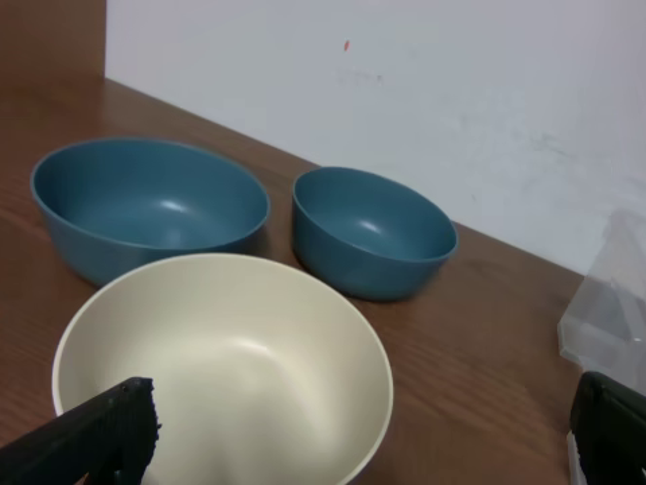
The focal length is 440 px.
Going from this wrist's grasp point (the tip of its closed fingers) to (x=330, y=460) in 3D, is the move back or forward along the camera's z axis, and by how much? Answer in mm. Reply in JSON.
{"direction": "forward", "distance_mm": 150}

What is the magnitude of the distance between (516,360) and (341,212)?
0.769 feet

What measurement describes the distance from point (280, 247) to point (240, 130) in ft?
0.921

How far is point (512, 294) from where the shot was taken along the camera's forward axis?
0.482 metres

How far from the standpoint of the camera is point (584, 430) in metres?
0.075

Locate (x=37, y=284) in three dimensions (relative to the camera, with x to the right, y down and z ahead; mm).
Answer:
(-201, 30, 321)

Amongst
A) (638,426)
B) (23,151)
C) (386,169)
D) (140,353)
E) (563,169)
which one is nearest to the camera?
(638,426)

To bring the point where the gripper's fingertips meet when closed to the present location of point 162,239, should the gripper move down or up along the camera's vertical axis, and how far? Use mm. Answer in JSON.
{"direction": "up", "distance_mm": 37}

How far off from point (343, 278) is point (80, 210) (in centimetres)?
22.5

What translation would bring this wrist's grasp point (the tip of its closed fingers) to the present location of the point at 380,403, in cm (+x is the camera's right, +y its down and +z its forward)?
(2.5, 5.5, 14.4)

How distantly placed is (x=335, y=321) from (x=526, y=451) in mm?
174

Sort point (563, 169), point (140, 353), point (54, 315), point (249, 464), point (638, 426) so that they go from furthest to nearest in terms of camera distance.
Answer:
1. point (563, 169)
2. point (54, 315)
3. point (140, 353)
4. point (249, 464)
5. point (638, 426)

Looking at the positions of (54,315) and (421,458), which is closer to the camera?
(421,458)

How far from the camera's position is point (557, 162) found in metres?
0.521

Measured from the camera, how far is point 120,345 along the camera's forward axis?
26.0cm

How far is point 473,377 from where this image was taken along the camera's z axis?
35.4cm

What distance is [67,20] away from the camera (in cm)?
59.2

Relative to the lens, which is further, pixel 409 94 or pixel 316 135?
pixel 316 135

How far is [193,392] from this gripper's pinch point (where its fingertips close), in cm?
20.4

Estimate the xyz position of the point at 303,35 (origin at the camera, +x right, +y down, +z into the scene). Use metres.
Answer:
(-0.024, -0.263, 0.558)

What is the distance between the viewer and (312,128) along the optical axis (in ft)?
1.997

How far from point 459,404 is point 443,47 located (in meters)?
0.401

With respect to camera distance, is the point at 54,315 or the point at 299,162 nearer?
the point at 54,315

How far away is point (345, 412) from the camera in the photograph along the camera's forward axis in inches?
10.32

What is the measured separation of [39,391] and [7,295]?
0.283ft

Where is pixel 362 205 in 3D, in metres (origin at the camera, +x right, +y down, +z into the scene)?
(0.046, -0.042, 0.494)

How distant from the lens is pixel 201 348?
29.6 centimetres
